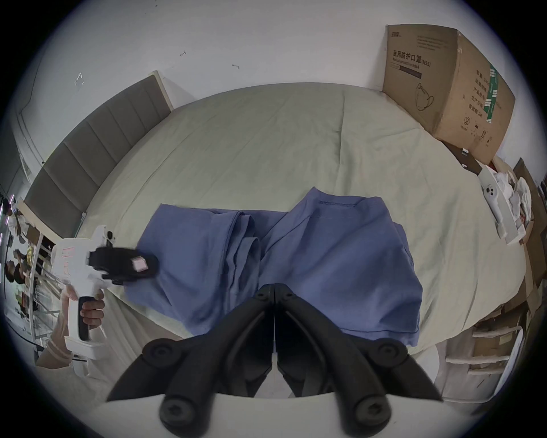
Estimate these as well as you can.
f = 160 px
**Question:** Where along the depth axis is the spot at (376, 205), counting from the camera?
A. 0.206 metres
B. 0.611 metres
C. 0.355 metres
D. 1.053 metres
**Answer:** A.

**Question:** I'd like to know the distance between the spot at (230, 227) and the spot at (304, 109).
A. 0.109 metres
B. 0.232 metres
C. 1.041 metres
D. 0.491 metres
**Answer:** D.

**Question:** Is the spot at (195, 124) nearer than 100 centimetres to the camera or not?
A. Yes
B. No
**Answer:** A.

